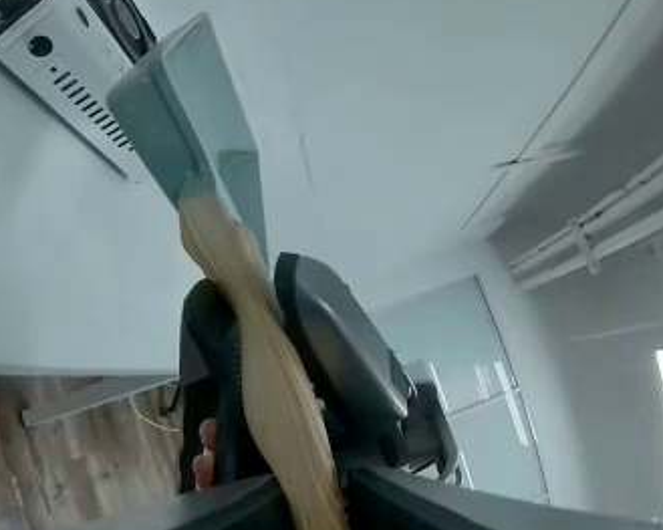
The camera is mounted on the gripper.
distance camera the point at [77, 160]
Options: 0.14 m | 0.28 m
0.28 m
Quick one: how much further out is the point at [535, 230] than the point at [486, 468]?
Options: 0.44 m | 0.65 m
0.65 m
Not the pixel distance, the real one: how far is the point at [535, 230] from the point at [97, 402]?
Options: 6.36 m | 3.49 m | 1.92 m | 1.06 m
3.49 m
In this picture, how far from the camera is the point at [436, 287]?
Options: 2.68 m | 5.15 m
2.68 m
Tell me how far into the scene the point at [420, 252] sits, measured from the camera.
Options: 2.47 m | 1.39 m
2.47 m
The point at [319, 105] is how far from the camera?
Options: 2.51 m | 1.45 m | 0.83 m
0.83 m
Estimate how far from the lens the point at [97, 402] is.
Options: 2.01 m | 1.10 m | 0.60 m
0.60 m
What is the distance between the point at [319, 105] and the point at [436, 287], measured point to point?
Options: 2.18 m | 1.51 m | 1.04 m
2.18 m
